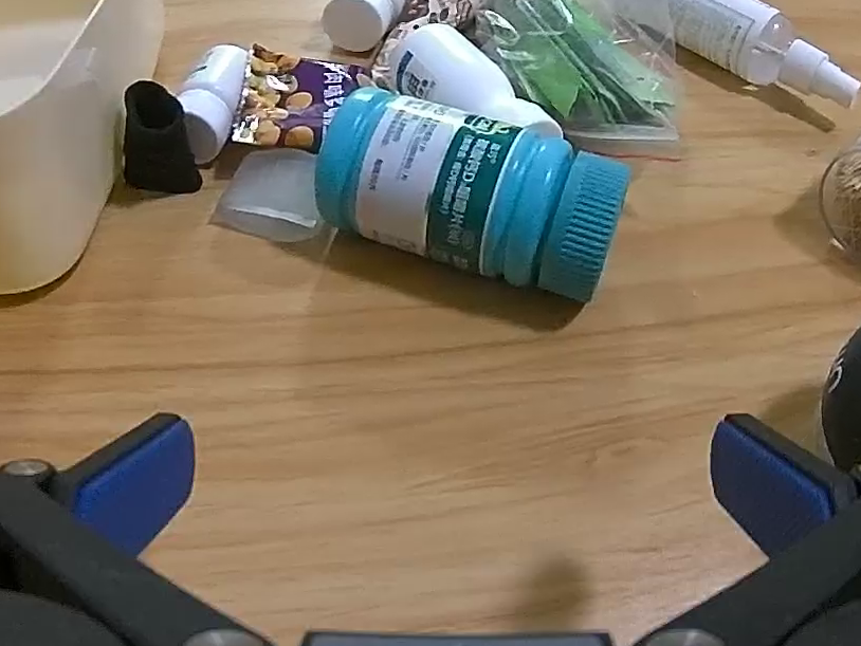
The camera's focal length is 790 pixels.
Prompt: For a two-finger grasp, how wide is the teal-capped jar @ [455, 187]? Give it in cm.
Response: 4.4 centimetres, roughly.

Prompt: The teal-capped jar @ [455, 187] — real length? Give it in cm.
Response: I make the teal-capped jar @ [455, 187] about 9.0 centimetres.

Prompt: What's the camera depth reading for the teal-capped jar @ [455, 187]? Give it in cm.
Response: The depth is 22.4 centimetres.

